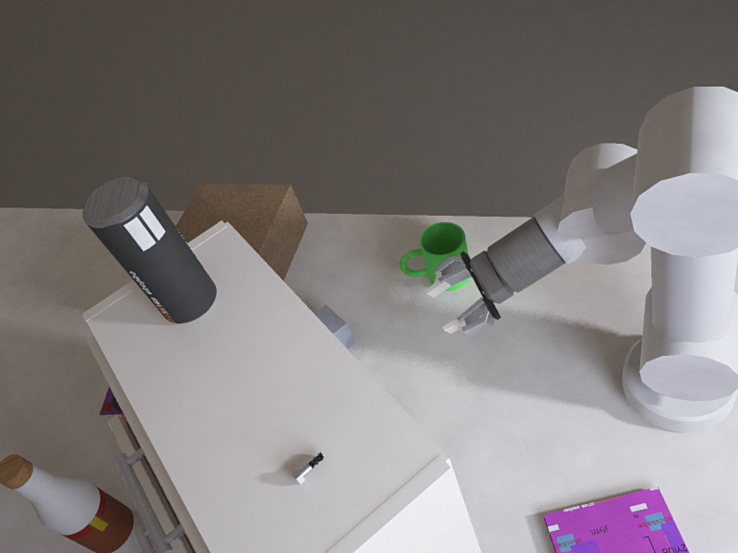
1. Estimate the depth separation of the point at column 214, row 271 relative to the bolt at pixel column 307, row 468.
About 6.1 inches further away.
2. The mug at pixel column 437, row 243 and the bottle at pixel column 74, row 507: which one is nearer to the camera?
The bottle is closest.
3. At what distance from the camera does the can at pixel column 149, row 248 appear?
Its depth is about 19.2 inches.
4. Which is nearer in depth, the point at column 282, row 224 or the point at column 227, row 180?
It looks like the point at column 282, row 224 is nearer.
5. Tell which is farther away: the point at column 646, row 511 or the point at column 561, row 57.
The point at column 561, row 57 is more distant.
